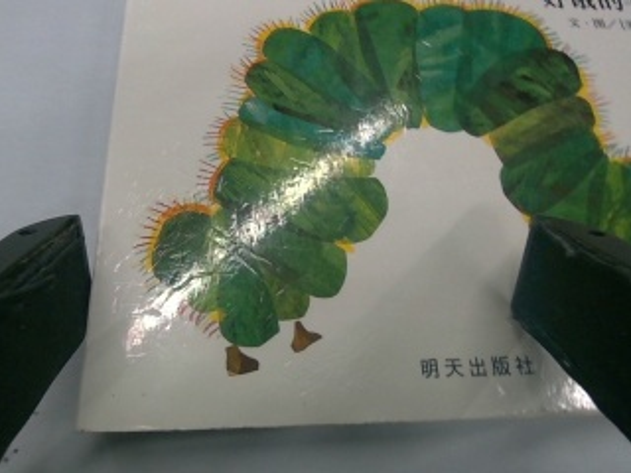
I need to know if the book at pixel (369, 198) is closer than 20 cm to the camera. Reply YES or NO. YES
What depth does the camera see the spot at (133, 272) at (cm)? Roughly is fine. approximately 8 cm
Please tell me the depth of the spot at (68, 202) as seen from the camera. Give it in cm. Roughly is fine. approximately 11 cm
Estimate the camera's range to the spot at (38, 235). Give it in cm. Roughly is fine. approximately 7 cm
Does the gap between the lens and the spot at (555, 54) exceed 7.9 cm? Reply YES or NO. YES
How far from the camera would you say the spot at (210, 357) is (cm)? Roughly is fine. approximately 8 cm
